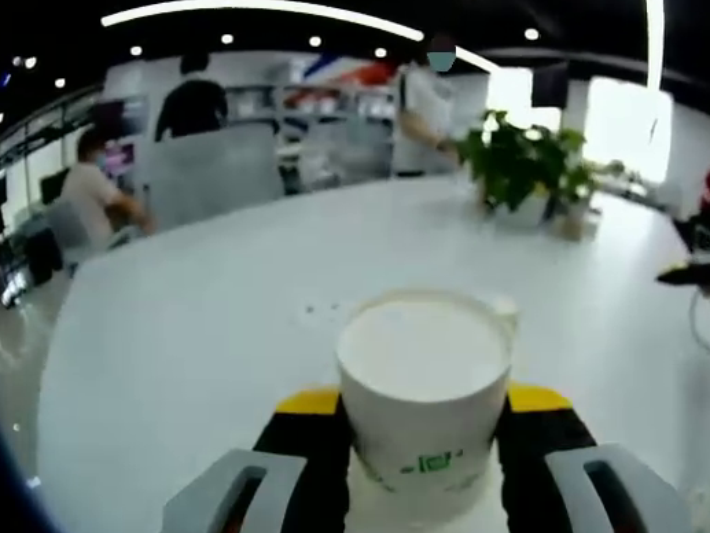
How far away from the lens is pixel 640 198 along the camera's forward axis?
1789 mm

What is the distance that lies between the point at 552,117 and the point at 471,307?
5817 millimetres

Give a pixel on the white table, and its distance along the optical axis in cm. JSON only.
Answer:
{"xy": [194, 323], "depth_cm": 36.7}

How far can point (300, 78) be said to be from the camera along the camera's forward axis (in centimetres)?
433.2

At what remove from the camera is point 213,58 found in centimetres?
336.2

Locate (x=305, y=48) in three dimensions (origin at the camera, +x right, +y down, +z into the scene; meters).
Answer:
(-1.095, -3.784, 4.098)

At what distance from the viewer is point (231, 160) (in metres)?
0.84

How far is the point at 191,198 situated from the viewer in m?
0.78

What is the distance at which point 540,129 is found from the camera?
1.888ft

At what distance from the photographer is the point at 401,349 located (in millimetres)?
81

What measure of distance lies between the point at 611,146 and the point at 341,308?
5.43 metres

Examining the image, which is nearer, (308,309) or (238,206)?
(308,309)

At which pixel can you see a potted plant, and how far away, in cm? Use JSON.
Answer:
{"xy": [517, 165], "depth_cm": 56.4}

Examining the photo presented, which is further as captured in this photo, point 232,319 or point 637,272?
point 637,272

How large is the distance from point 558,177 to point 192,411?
0.81 meters

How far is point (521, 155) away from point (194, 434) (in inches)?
28.76

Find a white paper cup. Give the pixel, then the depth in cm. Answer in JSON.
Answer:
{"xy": [423, 357], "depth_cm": 7.6}

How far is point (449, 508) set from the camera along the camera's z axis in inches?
3.33

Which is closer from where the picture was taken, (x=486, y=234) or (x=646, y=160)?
(x=486, y=234)

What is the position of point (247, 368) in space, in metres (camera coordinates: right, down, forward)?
(-0.124, 0.112, 0.299)
